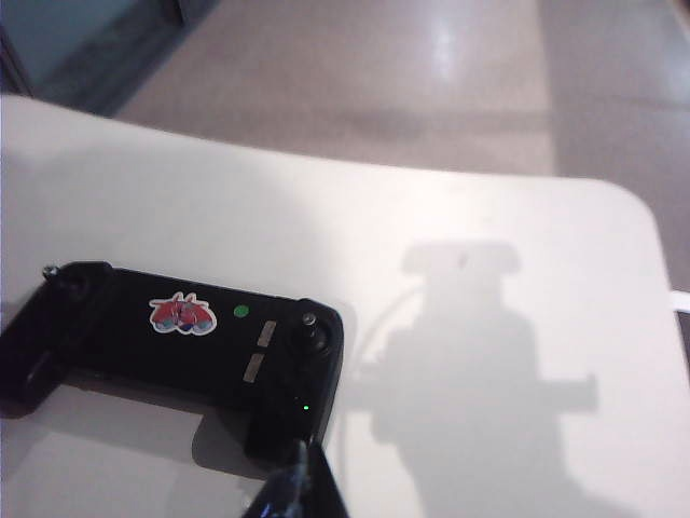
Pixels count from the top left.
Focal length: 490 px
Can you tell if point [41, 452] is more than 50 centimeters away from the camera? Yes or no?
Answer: No.
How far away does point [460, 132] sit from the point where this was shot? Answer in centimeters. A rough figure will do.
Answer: 177 centimeters.
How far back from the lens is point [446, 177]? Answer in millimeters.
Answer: 474 millimeters.
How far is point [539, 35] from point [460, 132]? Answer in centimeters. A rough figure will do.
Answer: 89 centimeters.
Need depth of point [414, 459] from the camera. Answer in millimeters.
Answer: 302 millimeters.
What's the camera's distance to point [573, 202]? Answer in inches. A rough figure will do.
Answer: 18 inches.
